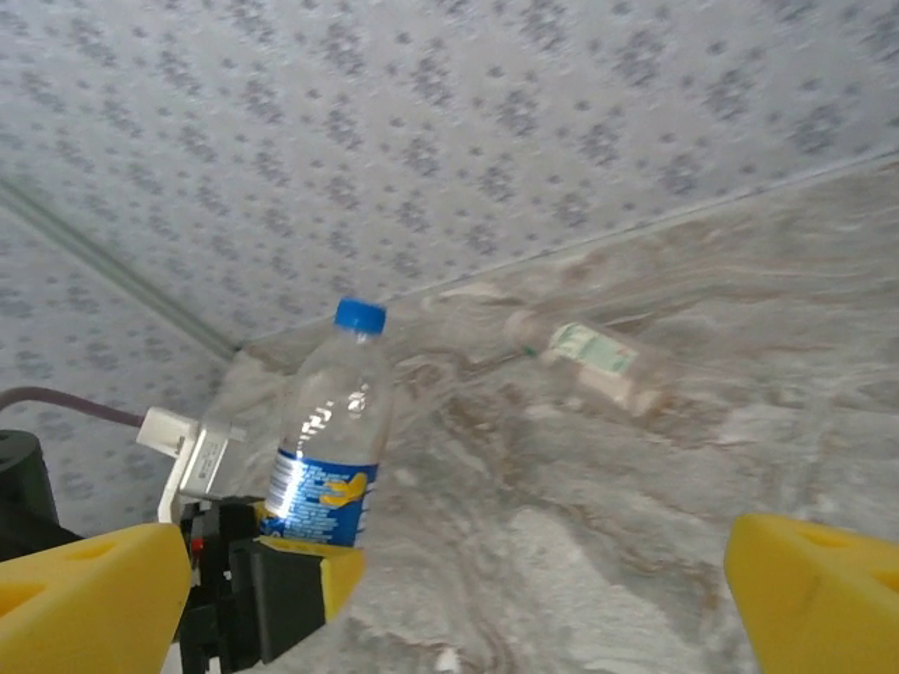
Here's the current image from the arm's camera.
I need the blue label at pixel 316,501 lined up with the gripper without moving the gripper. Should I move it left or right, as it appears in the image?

right

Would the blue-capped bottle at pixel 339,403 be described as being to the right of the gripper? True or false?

False

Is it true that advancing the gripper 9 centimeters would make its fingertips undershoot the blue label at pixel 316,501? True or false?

True

